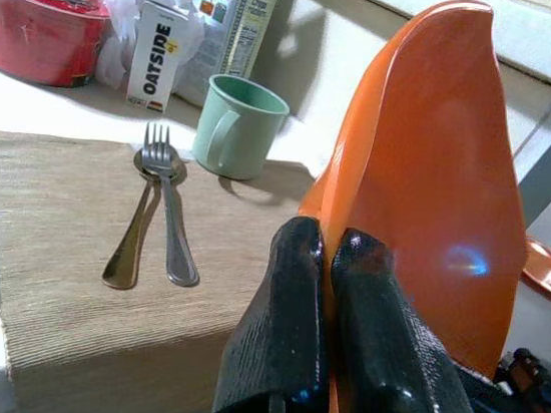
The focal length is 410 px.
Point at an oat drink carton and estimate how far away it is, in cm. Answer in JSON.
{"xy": [157, 51], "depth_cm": 43.5}
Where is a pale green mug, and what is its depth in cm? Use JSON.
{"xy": [237, 126], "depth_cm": 38.0}
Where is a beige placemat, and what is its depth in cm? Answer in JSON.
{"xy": [73, 272], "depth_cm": 24.4}
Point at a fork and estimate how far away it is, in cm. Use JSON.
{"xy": [167, 207], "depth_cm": 33.2}
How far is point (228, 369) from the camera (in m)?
0.063
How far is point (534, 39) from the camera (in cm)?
30.4
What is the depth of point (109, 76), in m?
0.457
